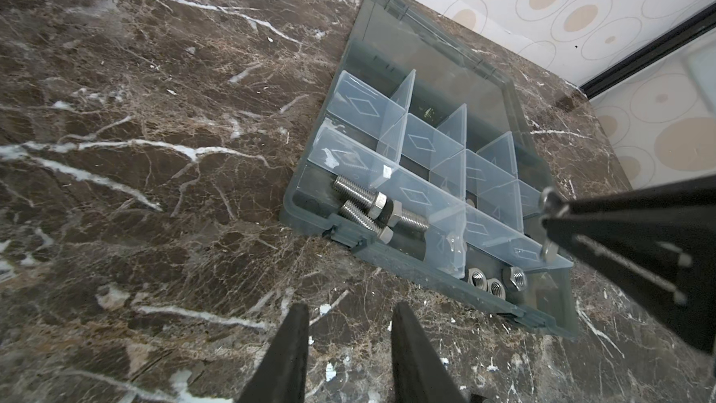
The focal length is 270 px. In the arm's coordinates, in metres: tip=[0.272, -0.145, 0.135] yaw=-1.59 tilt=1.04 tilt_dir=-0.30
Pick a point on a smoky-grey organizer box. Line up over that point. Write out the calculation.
Smoky-grey organizer box: pixel (455, 141)
Spot straight below the gripper: (269, 327)
Offset right in the image ≈ 0.153 m
Offset up in the image ≈ 0.154 m
Image right, in the arm's axes = (cos(yaw), sin(yaw)) = (cos(-1.59), sin(-1.59)) = (-0.019, -1.000)
Image up, in the arm's axes = (-sin(yaw), cos(yaw)) = (1.000, -0.019)
Move = offset right · image right + offset up · image up = 0.153 · (-0.019, -1.000) + 0.154 · (1.000, -0.019) = (0.151, -0.156) m
Target = tip + move = (0.272, -0.145) + (0.151, -0.156) = (0.423, -0.301) m
Length of the move = √(0.151² + (-0.156)²) = 0.217 m
Lined up already (within 0.02 m)? 0.217 ≥ 0.02, so no
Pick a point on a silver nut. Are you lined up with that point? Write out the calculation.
Silver nut: pixel (515, 278)
Spot straight below the gripper: (269, 327)
Offset right in the image ≈ 0.252 m
Offset up in the image ≈ 0.043 m
Image right, in the arm's axes = (cos(yaw), sin(yaw)) = (cos(-1.59), sin(-1.59)) = (-0.019, -1.000)
Image up, in the arm's axes = (-sin(yaw), cos(yaw)) = (1.000, -0.019)
Move = offset right · image right + offset up · image up = 0.252 · (-0.019, -1.000) + 0.043 · (1.000, -0.019) = (0.038, -0.253) m
Target = tip + move = (0.272, -0.145) + (0.038, -0.253) = (0.310, -0.398) m
Length of the move = √(0.038² + (-0.253)²) = 0.256 m
Lined up (within 0.02 m)? 0.256 ≥ 0.02, so no
